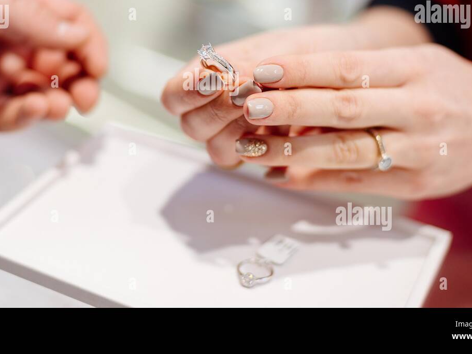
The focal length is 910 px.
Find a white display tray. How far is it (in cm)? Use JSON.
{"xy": [172, 237], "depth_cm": 44.8}
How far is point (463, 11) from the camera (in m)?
0.612
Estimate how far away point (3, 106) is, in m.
0.550
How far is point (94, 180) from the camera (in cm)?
47.8
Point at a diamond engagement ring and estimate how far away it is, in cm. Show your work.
Location: (382, 151)
Opposite edges: (373, 128), (386, 170)
Apparent span = sqrt((386 - 373)**2 + (170 - 128)**2) = 44 px
Real span ~ 2.2 cm
Distance = focal length * real span / apparent span = 910 * 2.2 / 44 = 45.5 cm
